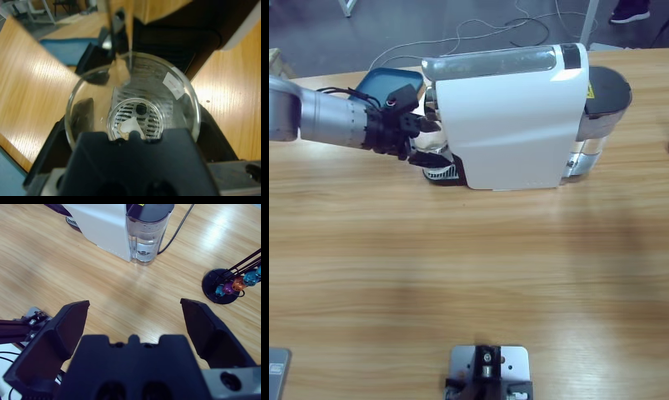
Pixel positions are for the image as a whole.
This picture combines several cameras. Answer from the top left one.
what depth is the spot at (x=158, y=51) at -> 2.7 inches
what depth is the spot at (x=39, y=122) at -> 7.9 inches
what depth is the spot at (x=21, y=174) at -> 7.2 inches
